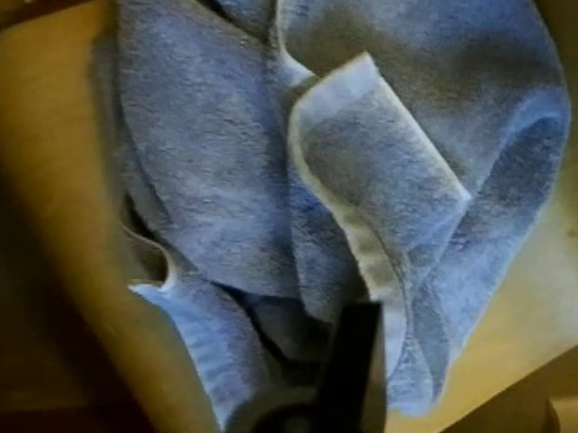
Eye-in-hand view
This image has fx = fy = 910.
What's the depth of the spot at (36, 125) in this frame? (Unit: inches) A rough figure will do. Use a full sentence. From the lens, the spot at (36, 125) is about 28 in away.
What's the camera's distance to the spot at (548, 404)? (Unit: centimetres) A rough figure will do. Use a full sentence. The depth of the spot at (548, 404) is 121 cm.
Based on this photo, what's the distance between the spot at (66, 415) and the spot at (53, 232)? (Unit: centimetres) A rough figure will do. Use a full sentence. The distance from the spot at (66, 415) to the spot at (53, 232) is 55 cm.
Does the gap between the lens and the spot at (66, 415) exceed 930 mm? yes
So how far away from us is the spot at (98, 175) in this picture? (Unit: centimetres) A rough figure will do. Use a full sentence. The distance from the camera to the spot at (98, 175) is 71 cm.
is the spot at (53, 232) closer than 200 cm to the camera yes
